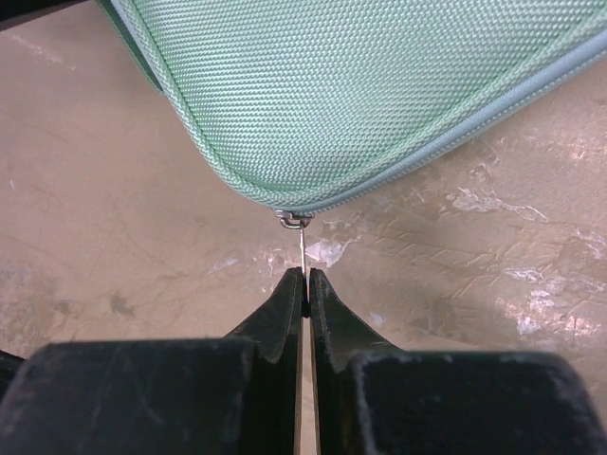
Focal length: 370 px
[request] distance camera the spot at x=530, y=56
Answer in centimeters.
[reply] Roughly 10.9 centimeters.
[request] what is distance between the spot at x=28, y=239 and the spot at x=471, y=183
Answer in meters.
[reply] Roughly 0.321 meters.
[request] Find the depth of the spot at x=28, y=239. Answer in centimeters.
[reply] Roughly 29.0 centimeters.
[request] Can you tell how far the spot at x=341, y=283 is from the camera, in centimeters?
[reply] Roughly 21.7 centimeters.
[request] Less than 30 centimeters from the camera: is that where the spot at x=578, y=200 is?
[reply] Yes.
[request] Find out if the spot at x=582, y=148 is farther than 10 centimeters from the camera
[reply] Yes.
